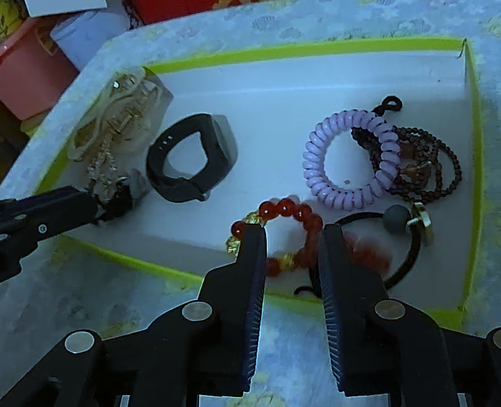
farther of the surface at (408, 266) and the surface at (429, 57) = surface at (429, 57)
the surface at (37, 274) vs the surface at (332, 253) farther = surface at (37, 274)
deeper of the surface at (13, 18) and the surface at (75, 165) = surface at (13, 18)
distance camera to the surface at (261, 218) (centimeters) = 19.8
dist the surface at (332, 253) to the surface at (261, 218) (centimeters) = 9.5
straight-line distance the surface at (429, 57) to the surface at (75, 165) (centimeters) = 26.6
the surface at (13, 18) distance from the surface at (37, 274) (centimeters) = 73.7
